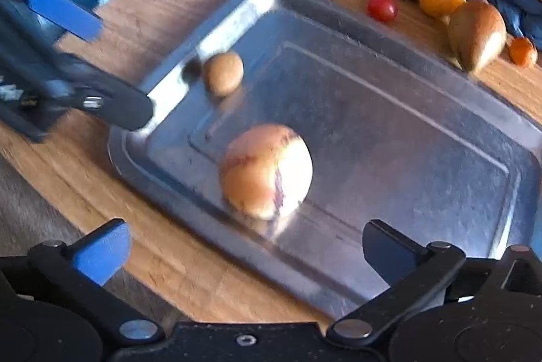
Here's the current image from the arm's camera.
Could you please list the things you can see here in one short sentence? I can see a metal tray, several fruit-like items, a wooden surface, and black gripper parts with blue pads.
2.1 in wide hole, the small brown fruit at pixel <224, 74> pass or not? Yes
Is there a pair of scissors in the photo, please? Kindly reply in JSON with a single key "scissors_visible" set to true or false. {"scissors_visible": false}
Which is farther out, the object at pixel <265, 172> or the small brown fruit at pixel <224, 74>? The small brown fruit is more distant.
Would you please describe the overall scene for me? A shiny metal tray rests on a wooden surface, holding a rounded yellowish item with purple streaks and a smaller brown one. More fruit-like items in red, orange and brown sit beyond the tray's edge. Black gripper parts with blue pads reach in from the bottom and the left.
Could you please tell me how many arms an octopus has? Eight arms
